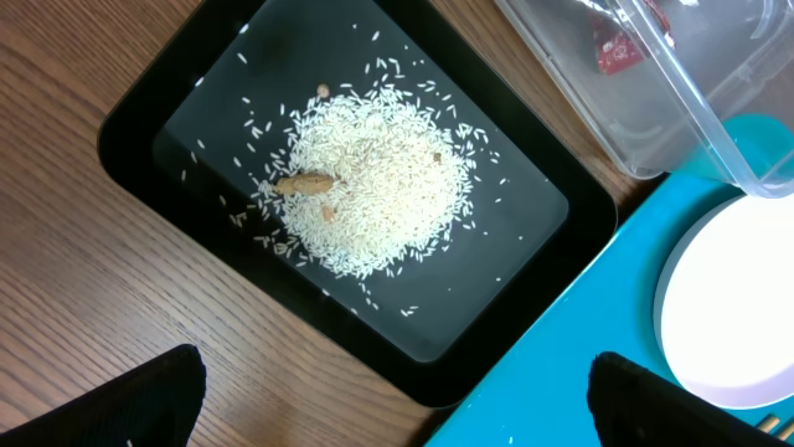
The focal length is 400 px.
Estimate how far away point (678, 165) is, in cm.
27.0
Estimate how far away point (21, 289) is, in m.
0.256
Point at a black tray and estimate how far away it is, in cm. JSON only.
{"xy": [434, 349], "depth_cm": 30.5}
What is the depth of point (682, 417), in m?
0.066
